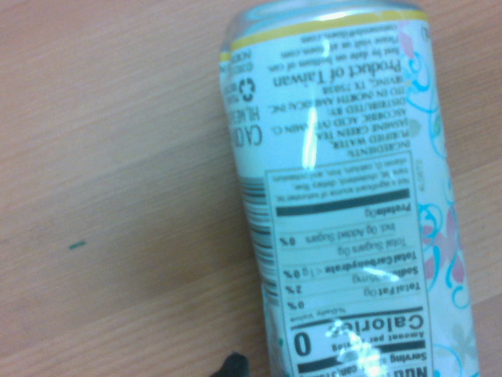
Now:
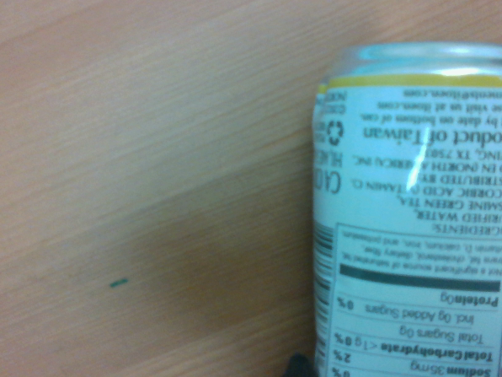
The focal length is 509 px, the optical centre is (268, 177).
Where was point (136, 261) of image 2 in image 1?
[94, 224]
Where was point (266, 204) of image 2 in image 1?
[215, 172]
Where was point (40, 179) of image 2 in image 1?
[5, 147]
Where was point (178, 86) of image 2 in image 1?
[134, 63]
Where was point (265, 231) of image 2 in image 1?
[215, 197]
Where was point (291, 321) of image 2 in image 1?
[239, 281]
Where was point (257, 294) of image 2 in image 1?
[207, 256]
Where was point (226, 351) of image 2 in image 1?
[178, 309]
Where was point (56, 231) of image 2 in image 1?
[18, 196]
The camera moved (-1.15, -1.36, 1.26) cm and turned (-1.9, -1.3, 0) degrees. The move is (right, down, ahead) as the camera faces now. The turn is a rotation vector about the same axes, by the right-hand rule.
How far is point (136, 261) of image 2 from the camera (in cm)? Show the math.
Same point in image 1: (94, 224)
Lens distortion: small
Corrected for the turn = (94, 224) rotated by (1.9, 1.3, 0) degrees = (107, 207)
Parallax in y = 207 - 261 = -54 px
Pixels from centre = 207 - 177 = 30 px
Depth = (focal length * move down - pixels from centre * move ahead) / parallax = (509 * (-1.36) - 30 * 1.26) / (-54) = (-692.24 - 37.8) / (-54) = -730.04 / (-54) = 13.5 cm
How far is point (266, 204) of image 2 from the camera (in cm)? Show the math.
Same point in image 1: (215, 172)
Lens distortion: small
Corrected for the turn = (215, 172) rotated by (1.9, 1.3, 0) degrees = (227, 155)
Parallax in y = 155 - 204 = -49 px
Pixels from centre = 155 - 177 = -22 px
Depth = (focal length * move down - pixels from centre * move ahead) / parallax = (509 * (-1.36) - (-22) * 1.26) / (-49) = (-692.24 - (-27.72)) / (-49) = -664.52 / (-49) = 13.6 cm
